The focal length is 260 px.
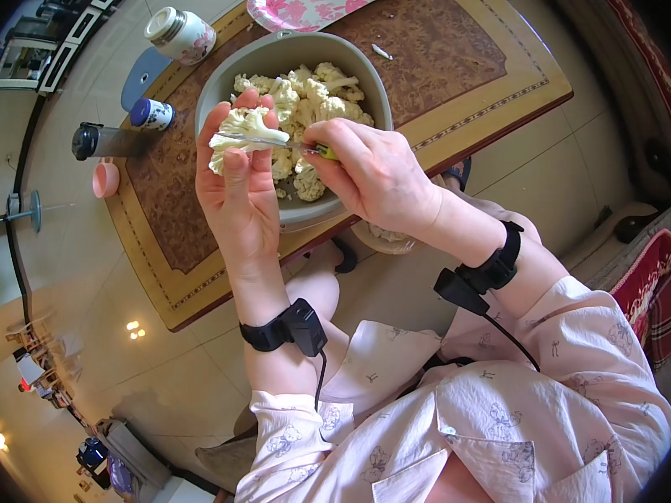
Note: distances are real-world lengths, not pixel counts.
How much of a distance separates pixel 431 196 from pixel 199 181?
20.5 cm

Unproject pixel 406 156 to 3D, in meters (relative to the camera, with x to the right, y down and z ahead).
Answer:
(0.055, -0.073, 0.184)

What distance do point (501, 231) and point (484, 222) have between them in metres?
0.02

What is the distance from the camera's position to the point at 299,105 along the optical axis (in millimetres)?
293

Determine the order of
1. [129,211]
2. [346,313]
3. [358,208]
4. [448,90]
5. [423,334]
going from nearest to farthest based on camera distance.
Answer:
1. [358,208]
2. [448,90]
3. [423,334]
4. [129,211]
5. [346,313]

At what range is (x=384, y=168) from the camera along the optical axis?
17.2 cm

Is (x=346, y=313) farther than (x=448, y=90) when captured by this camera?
Yes

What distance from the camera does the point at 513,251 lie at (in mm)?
215

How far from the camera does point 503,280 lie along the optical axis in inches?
8.75

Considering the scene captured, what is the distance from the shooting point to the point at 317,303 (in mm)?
449

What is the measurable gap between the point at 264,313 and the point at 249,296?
2.5 centimetres

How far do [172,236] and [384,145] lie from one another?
473 millimetres

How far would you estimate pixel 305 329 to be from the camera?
250mm

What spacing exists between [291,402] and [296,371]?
47 mm

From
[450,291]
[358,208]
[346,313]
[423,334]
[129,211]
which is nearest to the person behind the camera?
[358,208]

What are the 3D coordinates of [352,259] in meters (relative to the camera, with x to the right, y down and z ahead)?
(0.053, 0.025, 0.790)

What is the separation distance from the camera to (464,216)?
0.22 metres

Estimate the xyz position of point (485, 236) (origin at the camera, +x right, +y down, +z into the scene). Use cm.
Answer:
(14.4, -1.4, 21.7)

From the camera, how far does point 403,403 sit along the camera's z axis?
0.911ft

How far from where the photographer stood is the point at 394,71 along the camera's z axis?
33.2 centimetres

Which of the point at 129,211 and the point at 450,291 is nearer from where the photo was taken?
the point at 450,291

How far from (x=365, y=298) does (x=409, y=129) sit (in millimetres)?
561

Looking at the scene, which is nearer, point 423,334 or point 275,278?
point 275,278
